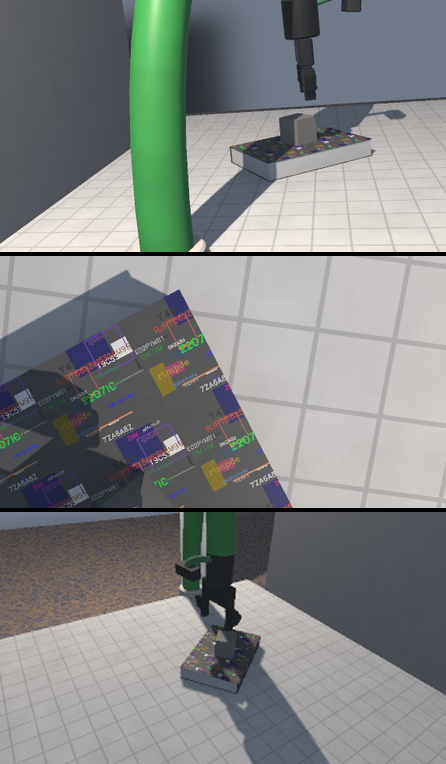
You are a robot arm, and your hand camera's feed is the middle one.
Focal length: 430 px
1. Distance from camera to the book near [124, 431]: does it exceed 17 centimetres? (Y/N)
Y.
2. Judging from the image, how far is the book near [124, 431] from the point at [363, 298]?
Approximately 15.8 centimetres.
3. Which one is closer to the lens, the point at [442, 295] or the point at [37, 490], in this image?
The point at [37, 490] sits closer.
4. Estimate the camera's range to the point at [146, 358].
It's about 22.1 centimetres away.
